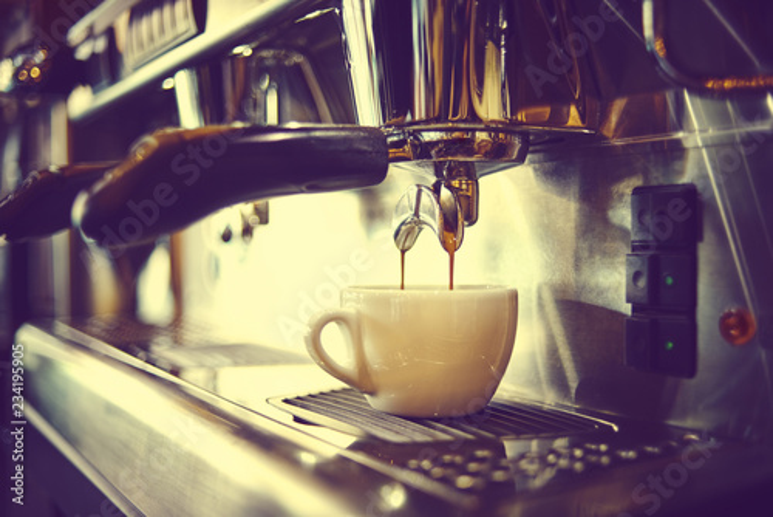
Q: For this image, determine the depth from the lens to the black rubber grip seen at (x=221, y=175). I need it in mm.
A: 399 millimeters
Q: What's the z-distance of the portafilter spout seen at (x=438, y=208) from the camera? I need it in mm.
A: 446 millimeters
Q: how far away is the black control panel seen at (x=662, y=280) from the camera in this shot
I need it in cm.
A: 45.7 centimeters
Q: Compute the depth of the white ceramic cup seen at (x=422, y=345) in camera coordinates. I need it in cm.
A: 43.6 centimeters
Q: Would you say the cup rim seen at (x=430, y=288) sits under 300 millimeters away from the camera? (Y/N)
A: N
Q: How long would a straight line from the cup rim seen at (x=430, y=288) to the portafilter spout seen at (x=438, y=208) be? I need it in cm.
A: 7.0 centimeters
